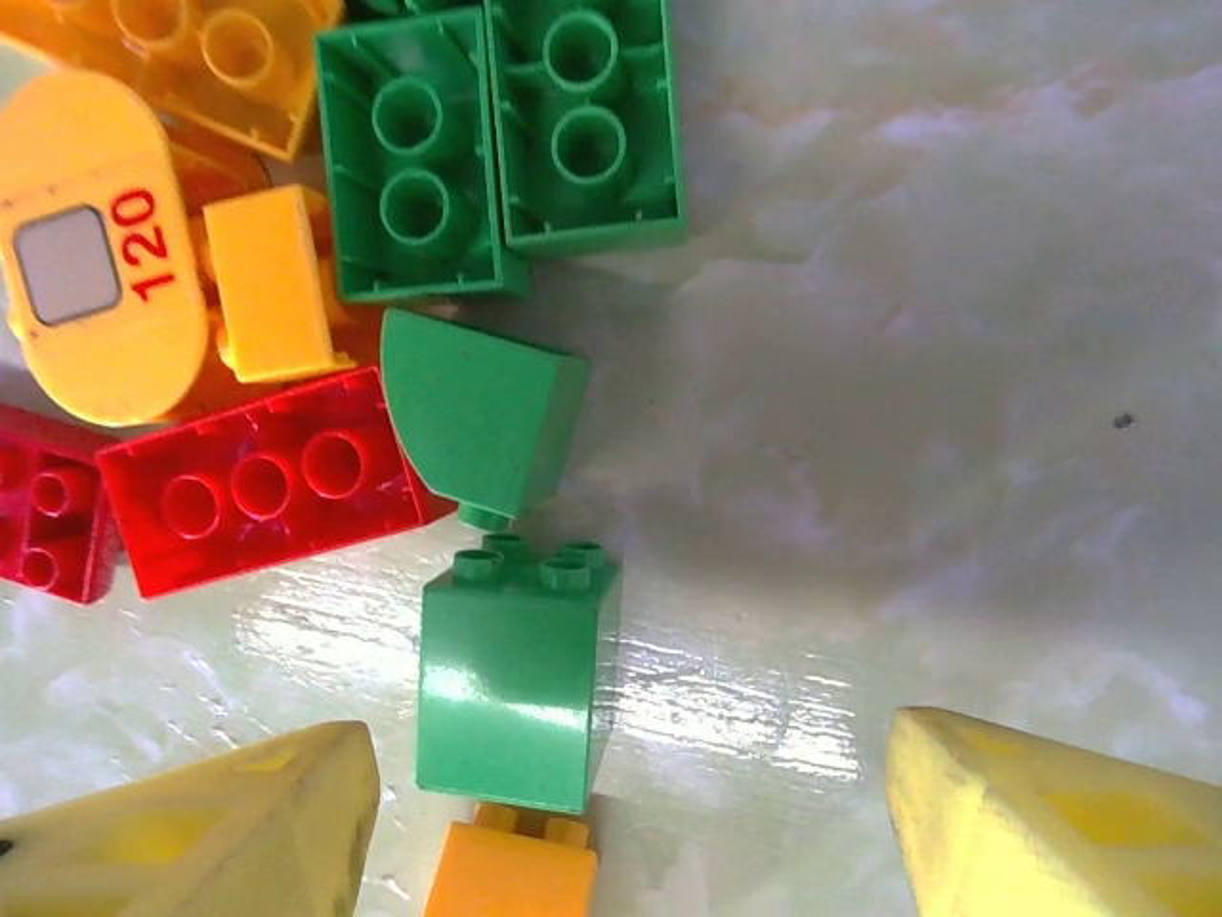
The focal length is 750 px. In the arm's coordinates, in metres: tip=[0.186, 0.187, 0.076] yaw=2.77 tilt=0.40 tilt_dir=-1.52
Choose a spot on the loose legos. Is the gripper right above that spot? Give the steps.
Loose legos: at (506, 669)
Going straight down, the gripper lands at: (680, 611)
Gap right in the picture ≈ -0.027 m
Gap up in the picture ≈ -0.002 m
Picture right, in the arm's axes = (cos(yaw), sin(yaw)) = (cos(2.77), sin(2.77)) = (-0.932, 0.363)
Picture up, in the arm's axes = (-sin(yaw), cos(yaw)) = (-0.363, -0.932)
Move = gap right * picture right + gap up * picture up = -0.027 * (-0.932, 0.363) + (-0.002) * (-0.363, -0.932) = (0.026, -0.008) m
New position = tip + move = (0.186, 0.187) + (0.026, -0.008) = (0.212, 0.179) m
Length of the move = sqrt(0.026^2 + (-0.008)^2) = 0.027 m
Lined up (within 0.02 m)? 0.027 >= 0.02, so no
